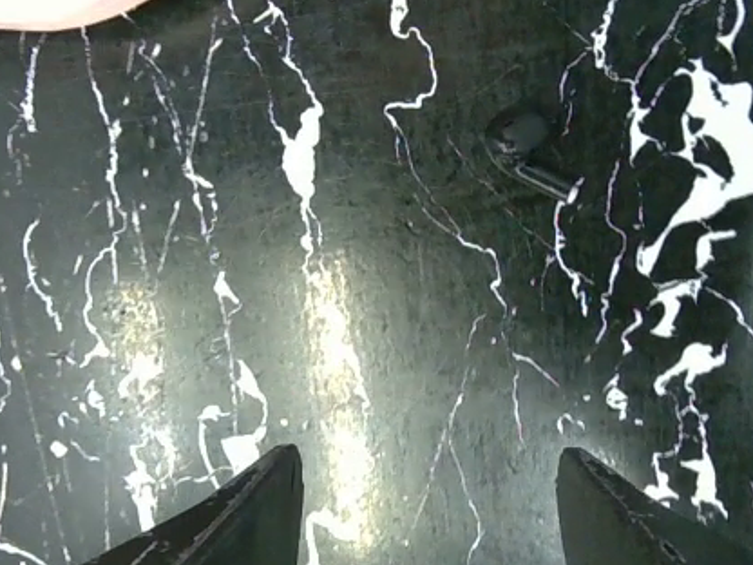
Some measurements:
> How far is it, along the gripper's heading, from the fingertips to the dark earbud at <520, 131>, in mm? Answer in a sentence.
Moving straight along its axis, the tool tip reaches the level of the dark earbud at <520, 131> after 103 mm.
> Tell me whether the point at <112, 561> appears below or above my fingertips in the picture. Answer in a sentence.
The point at <112, 561> appears below the fingertips in the picture.
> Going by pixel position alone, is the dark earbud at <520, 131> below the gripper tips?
No.
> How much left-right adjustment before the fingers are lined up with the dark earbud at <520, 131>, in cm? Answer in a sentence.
The arm's lateral step to align the jaws with the dark earbud at <520, 131> is 2.8 cm to the right.
